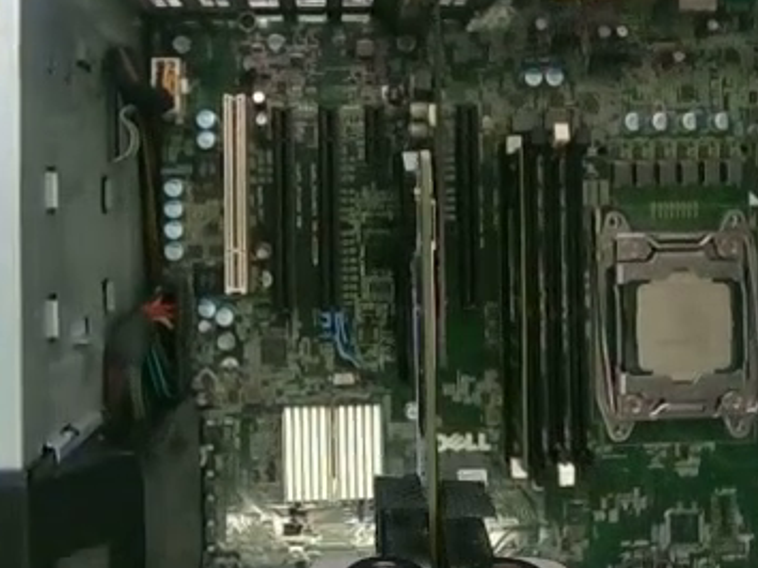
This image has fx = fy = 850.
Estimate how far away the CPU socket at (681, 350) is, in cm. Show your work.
Actual size ~ 8.3 cm
Opposite edges: (681, 233), (681, 419)
Size in pixels = 419 - 233 = 186 px
Depth = focal length * actual size / size in pixels = 850 * 8.3 / 186 = 37.9 cm
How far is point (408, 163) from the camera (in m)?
0.375
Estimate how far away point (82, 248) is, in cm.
28.5
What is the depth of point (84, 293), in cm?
28.7
